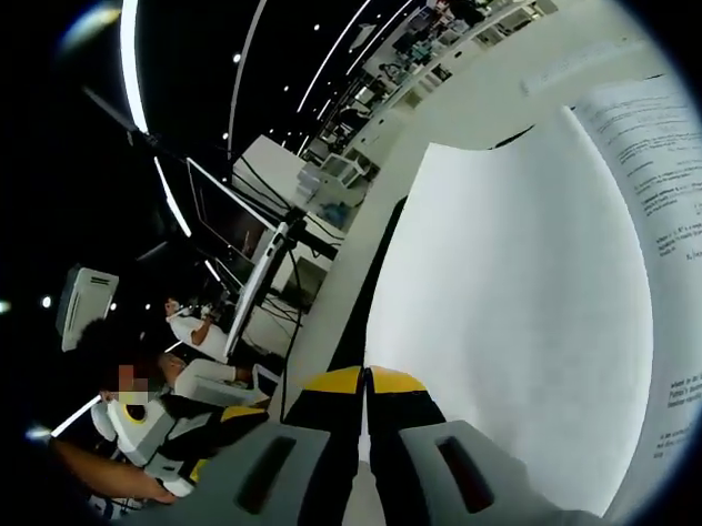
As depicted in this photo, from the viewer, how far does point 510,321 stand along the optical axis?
10.6cm

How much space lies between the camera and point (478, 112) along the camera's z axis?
284 millimetres

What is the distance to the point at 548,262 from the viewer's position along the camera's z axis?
0.10m

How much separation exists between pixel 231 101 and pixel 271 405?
380.5 cm

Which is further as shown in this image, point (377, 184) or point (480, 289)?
point (377, 184)

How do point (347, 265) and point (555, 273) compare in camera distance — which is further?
point (347, 265)

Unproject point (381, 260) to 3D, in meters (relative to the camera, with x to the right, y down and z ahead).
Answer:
(0.040, -0.004, 0.305)

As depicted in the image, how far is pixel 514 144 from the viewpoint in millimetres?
166

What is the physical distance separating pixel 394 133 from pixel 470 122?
221.1 cm

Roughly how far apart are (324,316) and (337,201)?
3525 mm

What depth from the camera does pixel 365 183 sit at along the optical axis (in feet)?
9.98

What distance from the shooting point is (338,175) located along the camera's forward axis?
3.16 meters

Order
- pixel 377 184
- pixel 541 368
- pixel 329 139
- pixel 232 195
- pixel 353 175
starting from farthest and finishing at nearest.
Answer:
pixel 329 139 > pixel 353 175 > pixel 377 184 > pixel 232 195 > pixel 541 368

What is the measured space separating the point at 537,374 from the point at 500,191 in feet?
0.48

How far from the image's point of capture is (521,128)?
0.17 meters

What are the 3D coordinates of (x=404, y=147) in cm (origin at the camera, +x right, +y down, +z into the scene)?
(13.7, -30.2, 54.5)

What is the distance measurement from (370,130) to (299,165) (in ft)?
7.65

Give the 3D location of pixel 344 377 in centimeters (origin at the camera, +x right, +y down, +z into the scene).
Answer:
(-0.3, 5.2, 9.7)

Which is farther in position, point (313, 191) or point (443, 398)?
point (313, 191)

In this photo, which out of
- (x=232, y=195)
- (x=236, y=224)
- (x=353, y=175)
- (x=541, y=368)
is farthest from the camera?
(x=353, y=175)

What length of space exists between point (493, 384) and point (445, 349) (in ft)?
0.15

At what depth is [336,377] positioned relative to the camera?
0.10m

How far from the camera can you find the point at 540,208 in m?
0.12
